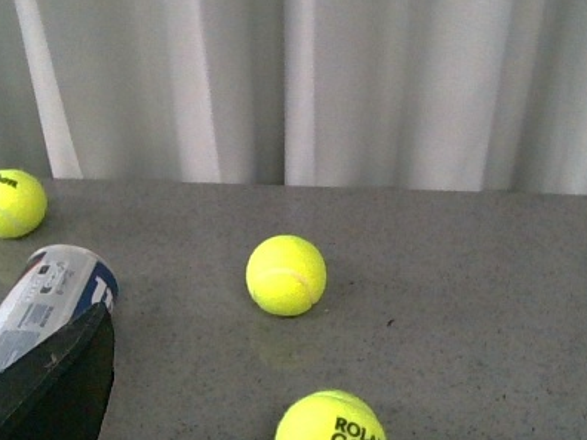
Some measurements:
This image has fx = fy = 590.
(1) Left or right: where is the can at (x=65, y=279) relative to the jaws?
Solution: left
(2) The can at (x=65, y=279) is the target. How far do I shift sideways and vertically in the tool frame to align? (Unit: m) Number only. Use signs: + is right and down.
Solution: (-0.18, 0.21)
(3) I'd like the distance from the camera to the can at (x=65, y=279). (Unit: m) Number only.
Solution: 0.44
